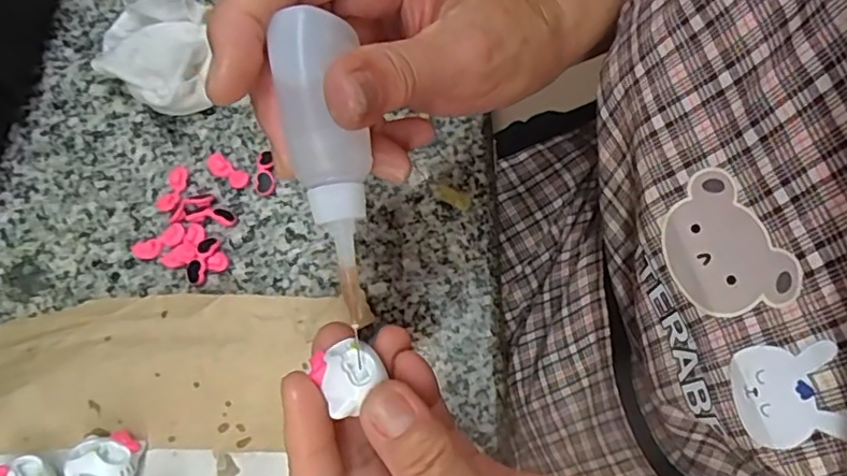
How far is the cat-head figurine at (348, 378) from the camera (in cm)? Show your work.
Edge pixels: (325, 350), (358, 415)
True size ≈ 2.3 cm
Size in the image = √((358 - 325)² + (415 - 350)²) = 73 px
Focal length ≈ 620 px
Depth = focal length · true size / size in the image = 620 · 2.3 / 73 = 19.5 cm
